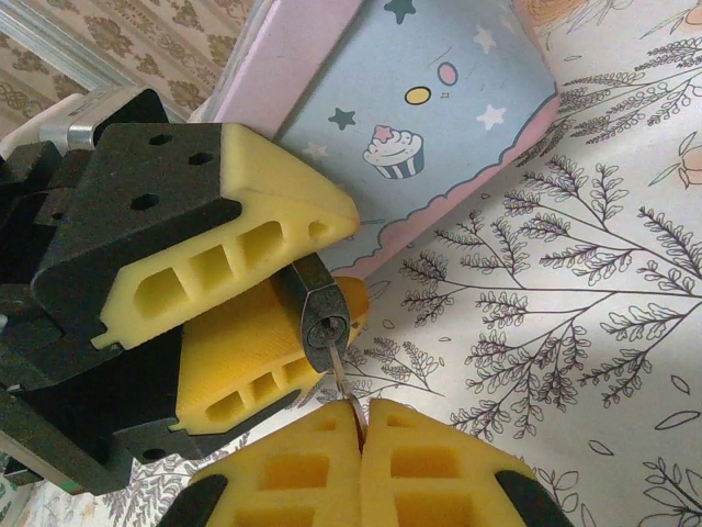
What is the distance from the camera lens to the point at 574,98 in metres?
0.163

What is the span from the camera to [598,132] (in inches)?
5.84

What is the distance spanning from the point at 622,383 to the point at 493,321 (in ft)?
0.140

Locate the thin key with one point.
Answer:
[342,377]

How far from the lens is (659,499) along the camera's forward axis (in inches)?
3.65

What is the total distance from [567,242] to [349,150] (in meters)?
0.076

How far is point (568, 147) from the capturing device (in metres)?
0.154

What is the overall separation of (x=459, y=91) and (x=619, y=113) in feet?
0.246

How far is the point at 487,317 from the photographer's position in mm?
144

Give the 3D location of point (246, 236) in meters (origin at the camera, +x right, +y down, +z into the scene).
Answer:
(-0.024, -0.006, 0.097)

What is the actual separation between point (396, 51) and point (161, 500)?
0.818 ft

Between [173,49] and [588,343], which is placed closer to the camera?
[588,343]

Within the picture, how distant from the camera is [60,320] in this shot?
3.06 inches

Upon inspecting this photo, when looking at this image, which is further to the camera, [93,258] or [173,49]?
[173,49]

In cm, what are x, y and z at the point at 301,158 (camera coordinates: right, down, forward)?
(-1.5, -3.0, 12.2)

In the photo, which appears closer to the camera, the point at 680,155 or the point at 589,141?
the point at 680,155

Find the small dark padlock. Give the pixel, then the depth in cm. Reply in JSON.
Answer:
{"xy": [324, 316], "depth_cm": 10.5}

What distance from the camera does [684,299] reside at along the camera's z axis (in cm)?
10.7

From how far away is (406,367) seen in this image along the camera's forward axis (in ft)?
0.520
